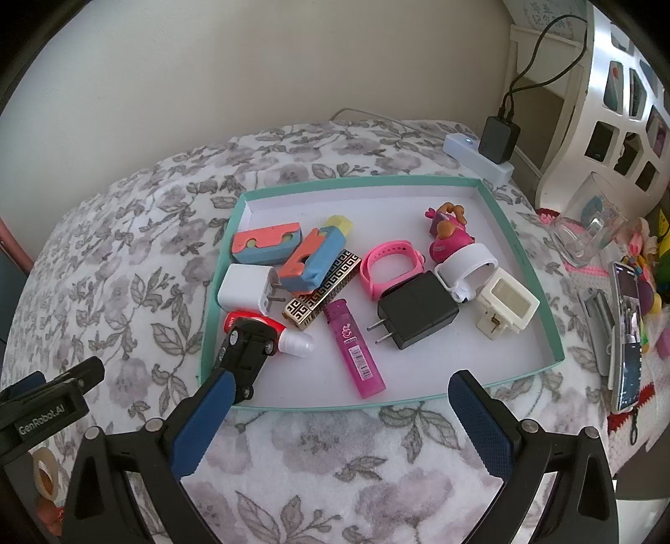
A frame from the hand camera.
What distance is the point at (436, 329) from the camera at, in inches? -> It's roughly 7.3 in from the lens.
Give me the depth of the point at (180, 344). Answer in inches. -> Close to 8.4 in.
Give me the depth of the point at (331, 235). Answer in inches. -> Depth: 8.5 in.
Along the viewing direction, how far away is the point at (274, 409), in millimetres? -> 157 mm, roughly.
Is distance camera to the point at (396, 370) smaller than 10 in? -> yes
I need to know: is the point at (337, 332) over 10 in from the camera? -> no
